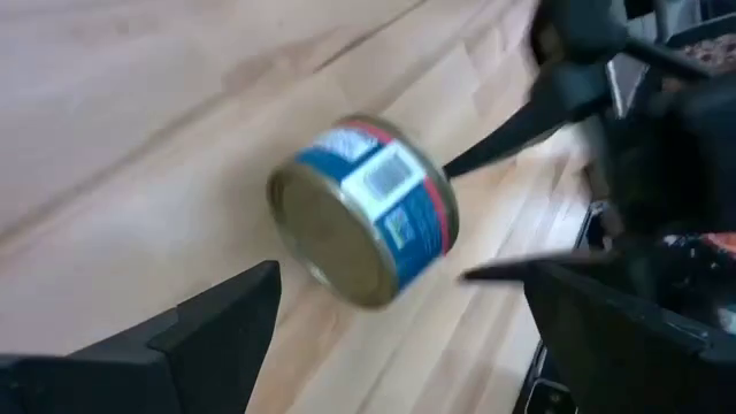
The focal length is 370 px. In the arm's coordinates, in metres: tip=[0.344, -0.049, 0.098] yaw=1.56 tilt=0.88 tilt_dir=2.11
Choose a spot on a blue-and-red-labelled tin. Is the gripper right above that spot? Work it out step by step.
Blue-and-red-labelled tin: pixel (361, 197)
Where the gripper would land: (240, 260)
Gap right in the picture: about 0.009 m
Gap up in the picture: about 0.026 m
Picture right, in the arm's axes = (cos(yaw), sin(yaw)) = (cos(1.56), sin(1.56)) = (0.011, 1.000)
Picture up, in the arm's axes = (-sin(yaw), cos(yaw)) = (-1.000, 0.011)
Move = gap right * picture right + gap up * picture up = 0.009 * (0.011, 1.000) + 0.026 * (-1.000, 0.011) = (-0.026, 0.009) m
Goal = tip + move = (0.344, -0.049) + (-0.026, 0.009) = (0.318, -0.040) m
Length of the move = sqrt((-0.026)^2 + 0.009^2) = 0.028 m
Lined up (within 0.02 m)? 0.028 >= 0.02, so no
